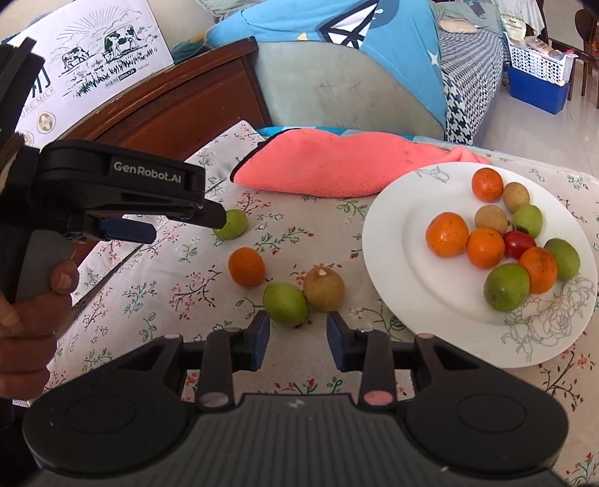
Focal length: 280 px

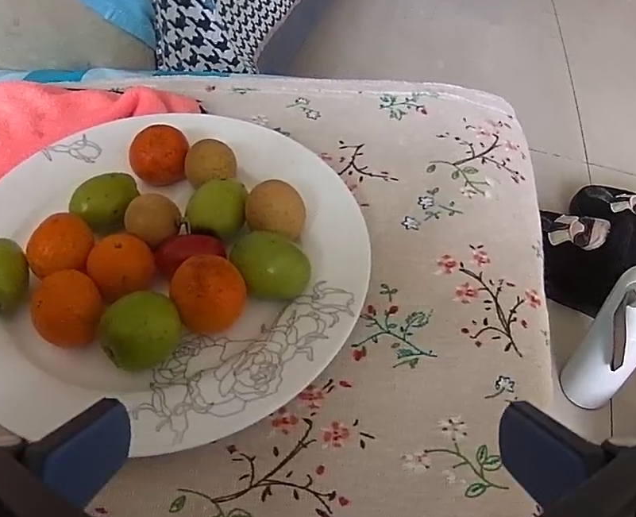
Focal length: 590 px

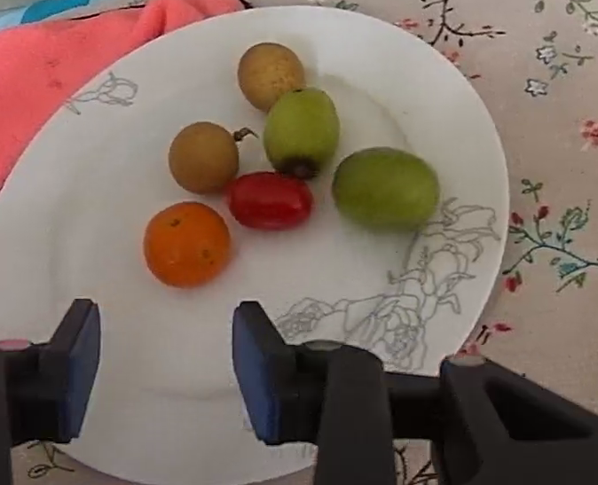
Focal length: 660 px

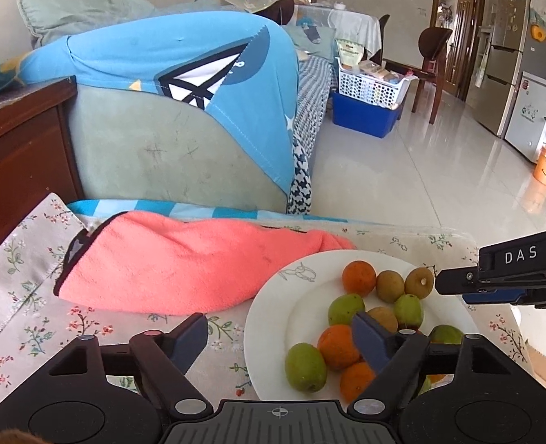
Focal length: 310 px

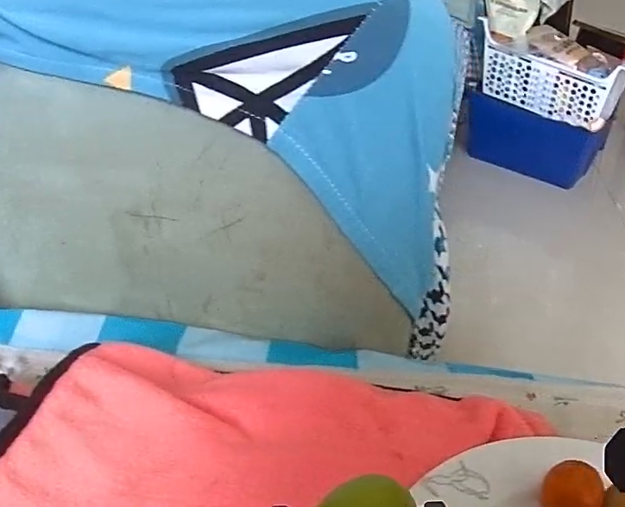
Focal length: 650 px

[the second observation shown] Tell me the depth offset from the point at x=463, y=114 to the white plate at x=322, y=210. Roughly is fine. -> -8 cm
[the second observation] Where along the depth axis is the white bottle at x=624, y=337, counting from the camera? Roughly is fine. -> 49 cm
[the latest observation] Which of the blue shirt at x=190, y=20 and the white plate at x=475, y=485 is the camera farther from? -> The blue shirt
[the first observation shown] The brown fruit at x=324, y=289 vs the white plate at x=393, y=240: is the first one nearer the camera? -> Yes
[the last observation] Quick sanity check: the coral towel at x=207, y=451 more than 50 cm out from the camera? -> No
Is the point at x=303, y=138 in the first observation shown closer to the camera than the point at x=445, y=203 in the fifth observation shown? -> Yes
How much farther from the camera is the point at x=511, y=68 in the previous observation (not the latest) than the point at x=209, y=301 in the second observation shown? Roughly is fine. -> 173 cm
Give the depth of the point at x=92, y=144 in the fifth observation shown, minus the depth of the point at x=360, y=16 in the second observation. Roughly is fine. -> -80 cm
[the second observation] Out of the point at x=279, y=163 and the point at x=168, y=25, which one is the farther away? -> The point at x=168, y=25
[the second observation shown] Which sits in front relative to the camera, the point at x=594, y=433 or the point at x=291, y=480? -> The point at x=291, y=480
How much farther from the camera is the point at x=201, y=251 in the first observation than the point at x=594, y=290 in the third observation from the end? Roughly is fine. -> 7 cm
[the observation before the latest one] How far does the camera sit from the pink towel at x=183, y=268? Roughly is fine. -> 26 cm
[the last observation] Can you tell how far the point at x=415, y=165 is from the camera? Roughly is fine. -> 36 cm
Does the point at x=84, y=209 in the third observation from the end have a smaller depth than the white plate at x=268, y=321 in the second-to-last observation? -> No
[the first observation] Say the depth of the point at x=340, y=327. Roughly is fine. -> 11 cm
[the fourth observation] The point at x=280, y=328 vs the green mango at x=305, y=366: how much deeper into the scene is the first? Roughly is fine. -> 5 cm
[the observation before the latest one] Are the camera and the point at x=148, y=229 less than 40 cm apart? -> Yes
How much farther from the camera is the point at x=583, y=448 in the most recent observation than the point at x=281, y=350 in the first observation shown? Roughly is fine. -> 13 cm
